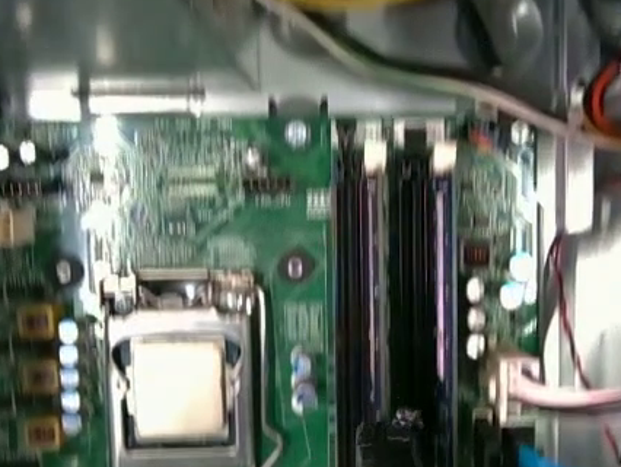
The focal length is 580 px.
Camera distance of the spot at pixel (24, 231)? It's about 19.0 cm away.
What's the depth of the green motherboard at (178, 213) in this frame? Its depth is about 19.1 cm.
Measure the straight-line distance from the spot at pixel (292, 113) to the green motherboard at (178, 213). Somewhere around 5.0 cm.
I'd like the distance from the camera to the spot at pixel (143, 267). The camera is 19.2 cm from the spot at pixel (143, 267).
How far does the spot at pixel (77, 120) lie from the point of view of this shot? It's about 19.1 cm away.
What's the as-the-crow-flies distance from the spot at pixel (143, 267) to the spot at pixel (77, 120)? It comes to 5.2 cm.
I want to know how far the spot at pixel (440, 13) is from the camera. The spot at pixel (440, 13) sits about 19.3 cm away.
